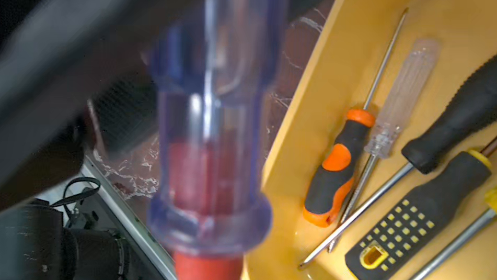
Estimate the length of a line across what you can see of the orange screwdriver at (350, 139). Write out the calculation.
Actual span ≈ 14.2 cm
Endpoints: (313, 224), (402, 26)
Span in the image = √((402 − 313)² + (224 − 26)²) = 217 px
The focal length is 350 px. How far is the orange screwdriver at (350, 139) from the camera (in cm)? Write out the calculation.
Depth = focal length × actual span ÷ span in the image = 350 × 14.2 ÷ 217 = 22.9 cm
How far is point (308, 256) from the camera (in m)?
0.25
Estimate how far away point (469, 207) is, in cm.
20.5
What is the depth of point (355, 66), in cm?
24.1
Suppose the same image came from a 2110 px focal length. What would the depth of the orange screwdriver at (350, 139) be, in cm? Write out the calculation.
Depth = focal length × actual span ÷ span in the image = 2110 × 14.2 ÷ 217 = 138.1 cm
